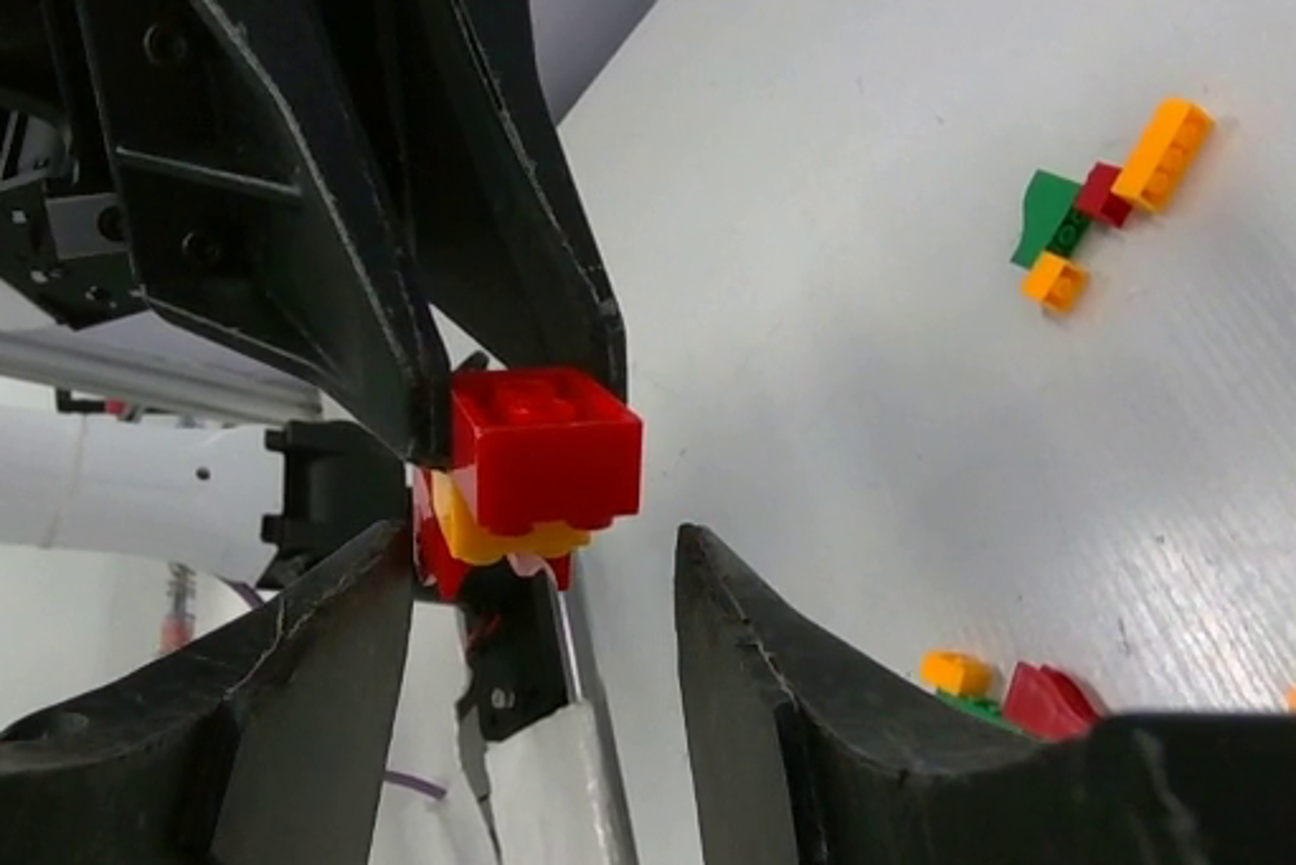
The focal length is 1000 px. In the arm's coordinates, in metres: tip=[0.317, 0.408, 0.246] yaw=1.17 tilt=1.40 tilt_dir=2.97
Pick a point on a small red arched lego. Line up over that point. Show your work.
Small red arched lego: at (546, 442)
Spot straight below the gripper: (1214, 689)
Gap right in the image ≈ 0.050 m (as if seen from straight overhead; perspective puts the point's pixel left of the landing spot)
Gap up in the image ≈ -0.007 m (as if seen from straight overhead; perspective puts the point's pixel above the landing spot)
Image right, in the arm's axes = (cos(yaw), sin(yaw)) = (cos(1.17), sin(1.17)) = (0.390, 0.921)
Image up, in the arm's axes = (-sin(yaw), cos(yaw)) = (-0.921, 0.390)
Move = gap right × image right + gap up × image up = 0.050 × (0.390, 0.921) + (-0.007) × (-0.921, 0.390) = (0.026, 0.043) m
New position = tip + move = (0.317, 0.408) + (0.026, 0.043) = (0.343, 0.451) m
Distance to move = √(0.026² + 0.043²) = 0.050 m
Already lined up (within 0.02 m)? 0.050 ≥ 0.02, so no
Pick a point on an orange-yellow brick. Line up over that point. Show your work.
Orange-yellow brick: at (1155, 168)
Spot straight below the gripper: (1214, 689)
Gap right in the image ≈ 0.027 m (as if seen from straight overhead; perspective puts the point's pixel left of the landing spot)
Gap up in the image ≈ 0.154 m
Image right, in the arm's axes = (cos(yaw), sin(yaw)) = (cos(1.17), sin(1.17)) = (0.390, 0.921)
Image up, in the arm's axes = (-sin(yaw), cos(yaw)) = (-0.921, 0.390)
Move = gap right × image right + gap up × image up = 0.027 × (0.390, 0.921) + 0.154 × (-0.921, 0.390) = (-0.131, 0.085) m
New position = tip + move = (0.317, 0.408) + (-0.131, 0.085) = (0.186, 0.493) m
Distance to move = √((-0.131)² + 0.085²) = 0.156 m
Already lined up (within 0.02 m)? 0.156 ≥ 0.02, so no
